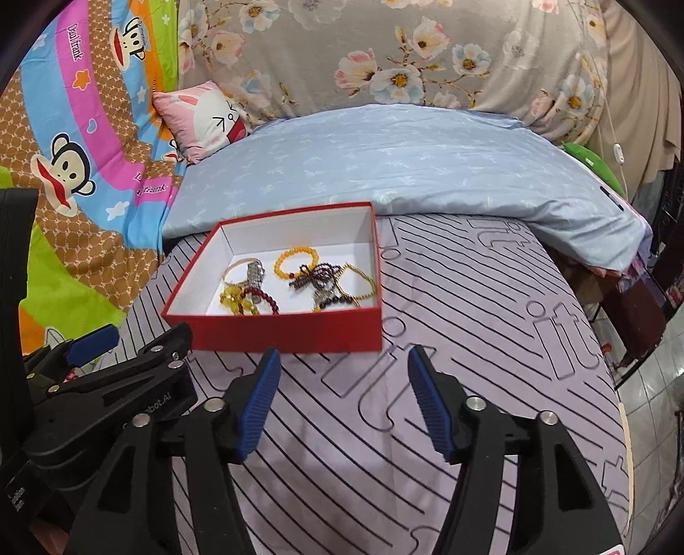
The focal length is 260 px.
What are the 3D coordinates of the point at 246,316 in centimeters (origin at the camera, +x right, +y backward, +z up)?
(-8.4, -21.7, -2.5)

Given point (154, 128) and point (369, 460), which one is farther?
point (154, 128)

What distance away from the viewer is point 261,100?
0.901 meters

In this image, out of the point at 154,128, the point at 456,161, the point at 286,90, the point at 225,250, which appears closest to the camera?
the point at 225,250

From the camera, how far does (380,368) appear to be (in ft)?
0.788

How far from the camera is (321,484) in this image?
0.171 meters

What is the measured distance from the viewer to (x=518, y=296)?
27.1cm

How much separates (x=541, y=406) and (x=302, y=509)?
0.752 ft

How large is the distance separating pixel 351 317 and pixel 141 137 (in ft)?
2.893

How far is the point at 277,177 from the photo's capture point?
20.30 inches

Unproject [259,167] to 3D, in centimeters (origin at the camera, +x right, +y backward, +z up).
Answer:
(-20.8, -58.5, 29.5)

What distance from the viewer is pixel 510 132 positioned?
30.04 inches

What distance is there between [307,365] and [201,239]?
354mm

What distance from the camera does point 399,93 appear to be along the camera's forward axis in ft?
2.869

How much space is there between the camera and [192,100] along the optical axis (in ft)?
2.198

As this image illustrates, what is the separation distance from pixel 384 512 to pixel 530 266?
1.136 ft

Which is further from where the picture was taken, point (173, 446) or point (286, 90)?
point (286, 90)

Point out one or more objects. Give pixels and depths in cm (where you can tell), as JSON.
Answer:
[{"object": "lilac striped mat", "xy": [491, 320], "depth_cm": 25.6}, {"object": "orange bead bracelet", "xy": [296, 260]}]
